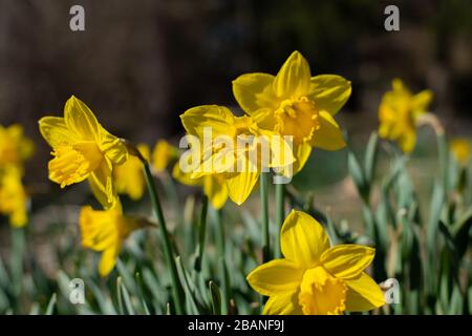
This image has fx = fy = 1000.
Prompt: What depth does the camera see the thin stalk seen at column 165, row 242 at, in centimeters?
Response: 72.0cm.

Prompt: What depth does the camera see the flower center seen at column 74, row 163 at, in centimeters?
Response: 66.8cm.

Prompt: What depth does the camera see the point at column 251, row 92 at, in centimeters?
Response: 67.1cm.

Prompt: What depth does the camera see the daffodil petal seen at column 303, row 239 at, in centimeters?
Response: 65.1cm.

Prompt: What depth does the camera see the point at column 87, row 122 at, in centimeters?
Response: 67.6cm.

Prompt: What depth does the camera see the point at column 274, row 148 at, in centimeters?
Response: 65.6cm.

